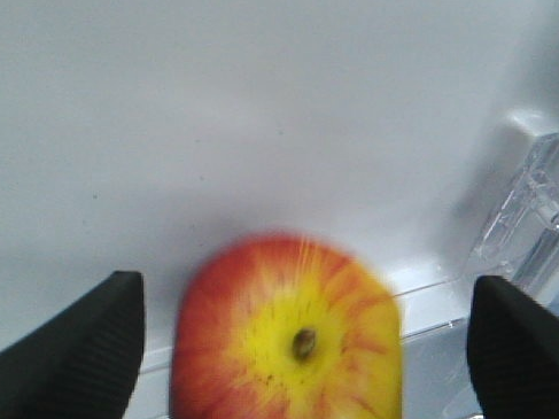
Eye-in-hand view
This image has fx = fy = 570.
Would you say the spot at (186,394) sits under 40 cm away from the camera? Yes
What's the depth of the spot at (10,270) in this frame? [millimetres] 170 mm
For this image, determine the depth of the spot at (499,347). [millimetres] 104 mm
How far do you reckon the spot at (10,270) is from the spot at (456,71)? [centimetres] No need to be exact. 15 cm
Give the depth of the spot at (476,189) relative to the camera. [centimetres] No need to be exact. 22 cm
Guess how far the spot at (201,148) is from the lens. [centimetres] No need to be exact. 17 cm
